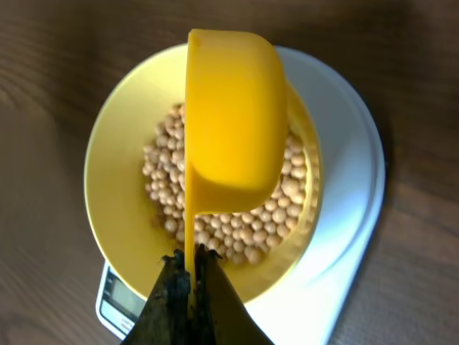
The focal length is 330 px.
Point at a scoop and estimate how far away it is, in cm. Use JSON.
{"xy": [236, 87], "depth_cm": 9.5}
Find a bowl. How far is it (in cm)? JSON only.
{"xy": [134, 242], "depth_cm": 17.8}
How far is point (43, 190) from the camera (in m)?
0.322
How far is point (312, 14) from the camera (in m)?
0.208
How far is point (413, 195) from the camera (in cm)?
17.4
